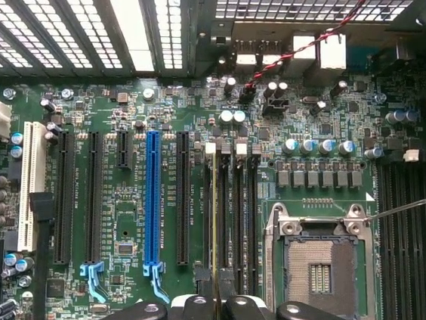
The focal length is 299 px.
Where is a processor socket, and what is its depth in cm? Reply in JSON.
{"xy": [323, 264], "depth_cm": 20.6}
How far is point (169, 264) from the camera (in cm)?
20.6
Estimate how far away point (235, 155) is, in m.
0.199
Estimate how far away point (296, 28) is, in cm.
18.9
